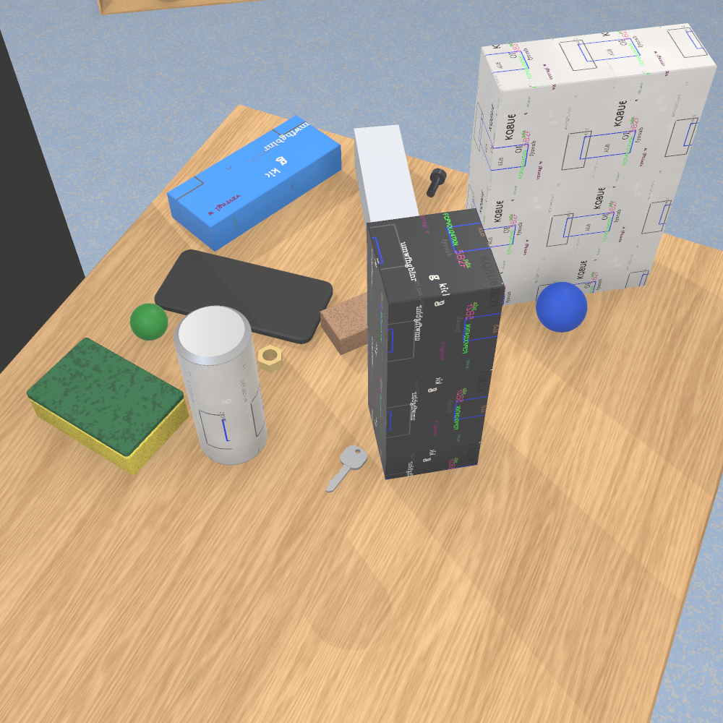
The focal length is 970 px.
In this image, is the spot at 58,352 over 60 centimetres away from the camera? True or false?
True
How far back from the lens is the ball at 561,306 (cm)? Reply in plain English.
It's about 80.0 centimetres away.
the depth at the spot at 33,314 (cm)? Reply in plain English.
About 137.8 centimetres from the camera.
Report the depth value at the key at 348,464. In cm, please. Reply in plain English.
It's about 74.9 centimetres away.
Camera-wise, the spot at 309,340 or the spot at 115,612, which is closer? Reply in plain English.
It's the spot at 115,612.
